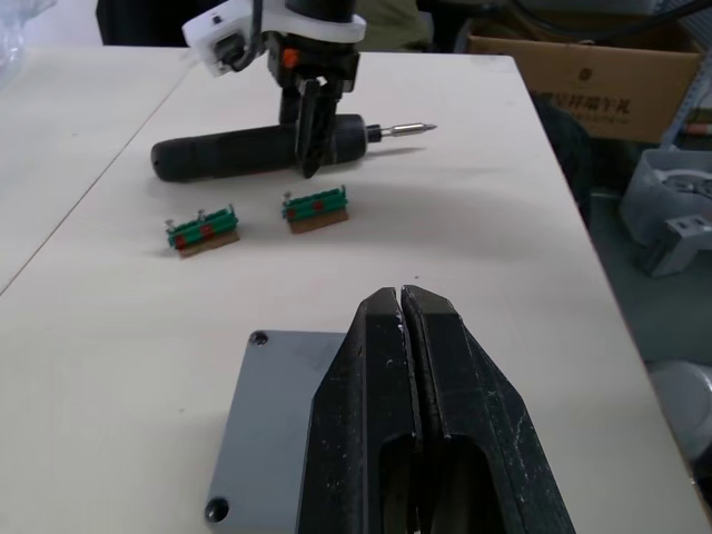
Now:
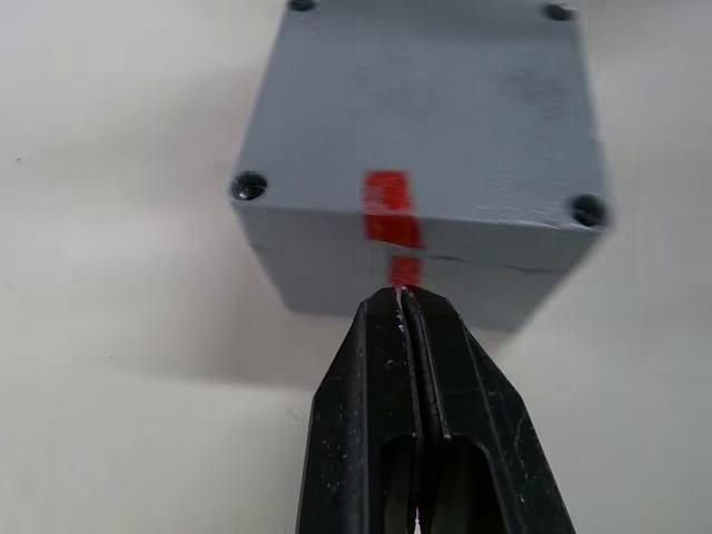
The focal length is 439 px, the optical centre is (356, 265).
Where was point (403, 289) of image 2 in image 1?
on the gripper
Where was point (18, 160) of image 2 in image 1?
[30, 396]
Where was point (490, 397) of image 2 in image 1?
on the gripper
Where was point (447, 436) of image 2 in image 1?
on the gripper
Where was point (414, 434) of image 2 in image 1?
on the gripper
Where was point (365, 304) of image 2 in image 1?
on the gripper
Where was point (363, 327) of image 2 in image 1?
on the gripper
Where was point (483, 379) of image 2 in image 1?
on the gripper
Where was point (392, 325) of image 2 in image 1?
on the gripper
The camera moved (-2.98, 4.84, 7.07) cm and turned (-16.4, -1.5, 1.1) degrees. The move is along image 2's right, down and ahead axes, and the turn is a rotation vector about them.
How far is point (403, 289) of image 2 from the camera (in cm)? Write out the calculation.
Match in image 1: it moves with the camera, so can't triangulate
Estimated depth ≈ 10.8 cm
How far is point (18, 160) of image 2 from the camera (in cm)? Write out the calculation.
Match in image 1: (30, 396)
Lens distortion: too large to triangulate
Estimated depth ≈ 17.7 cm
